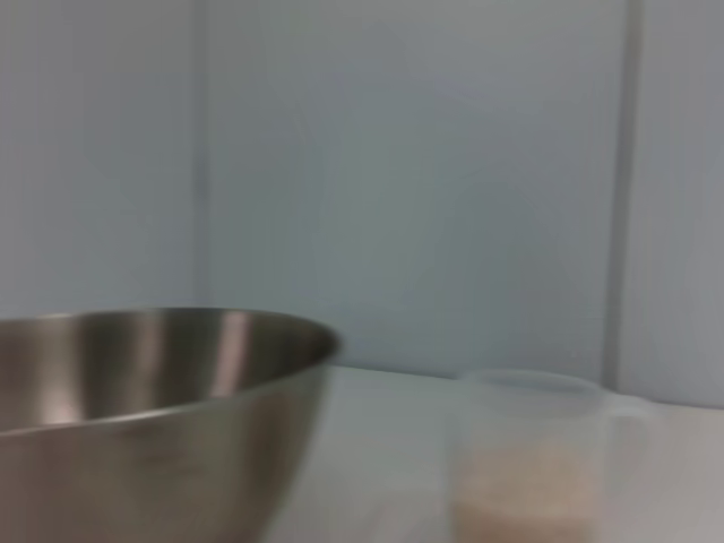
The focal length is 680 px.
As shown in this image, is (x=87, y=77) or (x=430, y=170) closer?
(x=430, y=170)

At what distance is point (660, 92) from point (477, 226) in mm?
166

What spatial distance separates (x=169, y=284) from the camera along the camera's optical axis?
71.9 centimetres

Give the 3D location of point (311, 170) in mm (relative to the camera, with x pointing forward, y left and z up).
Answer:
(630, 53, 95)

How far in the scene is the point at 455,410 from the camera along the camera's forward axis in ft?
1.687

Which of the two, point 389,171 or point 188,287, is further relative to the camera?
point 188,287

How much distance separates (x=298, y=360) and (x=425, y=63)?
31.5 cm

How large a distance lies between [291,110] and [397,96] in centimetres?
10.6

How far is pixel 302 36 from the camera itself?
612 millimetres

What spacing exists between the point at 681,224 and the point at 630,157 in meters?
0.061

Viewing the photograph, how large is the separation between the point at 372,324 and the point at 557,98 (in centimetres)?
24.9

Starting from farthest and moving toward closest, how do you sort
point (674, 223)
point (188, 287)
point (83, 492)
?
point (188, 287) → point (674, 223) → point (83, 492)

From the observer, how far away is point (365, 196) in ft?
2.000

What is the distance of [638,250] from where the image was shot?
0.517 m

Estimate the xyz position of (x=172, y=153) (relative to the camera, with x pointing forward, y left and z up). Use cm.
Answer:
(69.4, 19.9, 12.1)

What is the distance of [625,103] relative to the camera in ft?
1.659

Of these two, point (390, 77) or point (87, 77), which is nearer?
point (390, 77)

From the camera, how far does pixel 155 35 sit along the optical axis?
2.240 feet

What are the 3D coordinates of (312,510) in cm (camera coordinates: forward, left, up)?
(34.8, 2.9, -12.0)

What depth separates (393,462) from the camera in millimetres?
414

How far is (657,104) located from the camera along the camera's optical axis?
496 mm

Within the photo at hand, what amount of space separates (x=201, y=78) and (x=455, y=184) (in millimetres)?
276

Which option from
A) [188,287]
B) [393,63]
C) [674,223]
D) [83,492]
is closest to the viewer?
[83,492]
